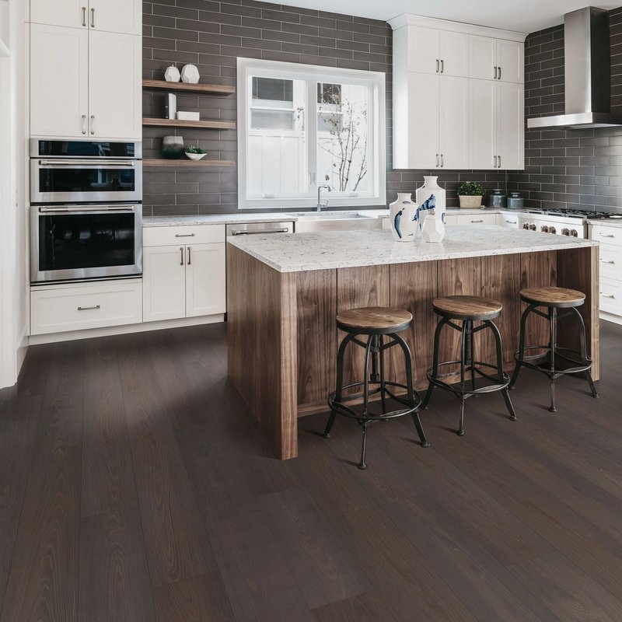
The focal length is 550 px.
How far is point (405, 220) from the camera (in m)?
3.020
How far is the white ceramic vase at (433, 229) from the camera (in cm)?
297.7
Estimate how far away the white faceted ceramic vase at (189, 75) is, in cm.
469.1
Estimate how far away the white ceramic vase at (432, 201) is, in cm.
303.7
